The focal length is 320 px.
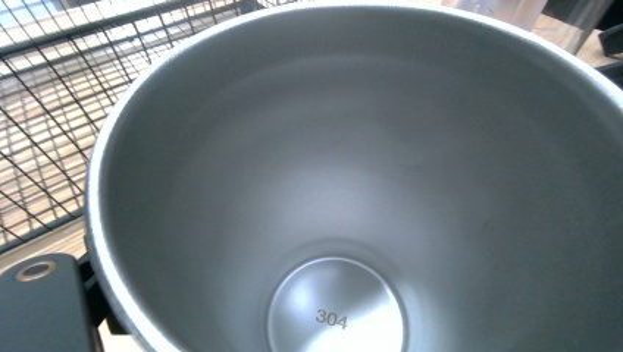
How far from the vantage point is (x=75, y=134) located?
26.8cm

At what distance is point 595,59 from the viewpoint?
30.7 centimetres

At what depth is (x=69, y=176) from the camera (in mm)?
222

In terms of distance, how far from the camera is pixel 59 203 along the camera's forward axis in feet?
0.690
